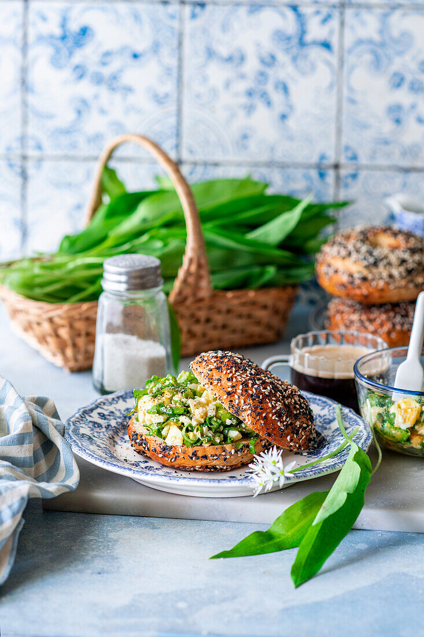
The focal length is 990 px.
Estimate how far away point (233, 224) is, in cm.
105.7
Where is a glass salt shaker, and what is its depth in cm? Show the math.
Pixel: (131, 324)
Opposite edges: (126, 388), (136, 254)
Apparent span = sqrt((136 - 126)**2 + (388 - 254)**2) = 134 px
True span ~ 11.9 cm
Distance from the camera = focal length * true span / apparent span = 990 * 11.9 / 134 = 87.9 cm
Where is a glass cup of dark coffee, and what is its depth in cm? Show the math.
Pixel: (328, 362)
Opposite edges: (264, 368), (386, 346)
Apparent span = sqrt((386 - 264)**2 + (368 - 346)**2) = 124 px
True span ~ 10.9 cm
Distance from the camera = focal length * true span / apparent span = 990 * 10.9 / 124 = 87.0 cm
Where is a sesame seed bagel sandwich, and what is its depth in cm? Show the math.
Pixel: (218, 415)
Opposite edges: (129, 421), (310, 409)
Apparent span = sqrt((310 - 129)**2 + (421 - 409)**2) = 181 px
True span ~ 13.0 cm
Distance from the camera = focal length * true span / apparent span = 990 * 13.0 / 181 = 71.1 cm
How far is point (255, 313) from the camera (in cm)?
102.7
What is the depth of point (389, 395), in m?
0.739
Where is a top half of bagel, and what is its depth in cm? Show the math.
Pixel: (257, 398)
Opposite edges: (197, 356), (313, 439)
Apparent span = sqrt((313 - 197)**2 + (439 - 356)**2) = 143 px
True span ~ 10.3 cm
Distance from the camera = focal length * true span / apparent span = 990 * 10.3 / 143 = 71.3 cm
